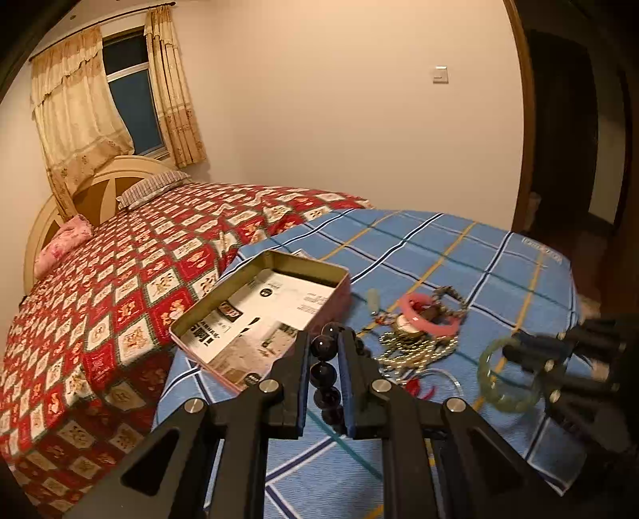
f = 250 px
Q: So how far is the point at (169, 128) from the point at (306, 265)?
A: 4.74 m B: 2.18 m
A: B
Q: Tell me the distance from the viewpoint to the point at (306, 265).
A: 0.10 m B: 0.35 m C: 0.23 m D: 0.16 m
A: B
Q: Q: distance between the point at (189, 381) and the point at (331, 335)?
A: 0.14 m B: 0.22 m
A: B
Q: Can you tell if the point at (169, 128) is closer to the camera than the point at (530, 259)?
A: Yes B: No
A: B
